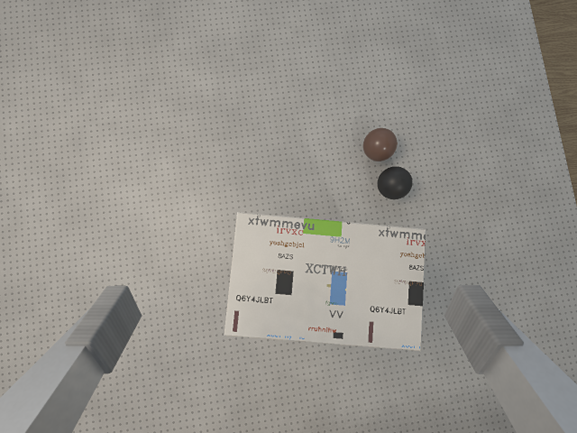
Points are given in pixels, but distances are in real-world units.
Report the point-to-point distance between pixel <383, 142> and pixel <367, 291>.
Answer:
22.4 centimetres
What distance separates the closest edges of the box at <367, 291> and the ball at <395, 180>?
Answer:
6.4 centimetres
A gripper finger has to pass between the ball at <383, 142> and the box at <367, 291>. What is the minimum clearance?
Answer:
10.2 centimetres
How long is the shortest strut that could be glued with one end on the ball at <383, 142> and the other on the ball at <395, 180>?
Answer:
1.1 centimetres
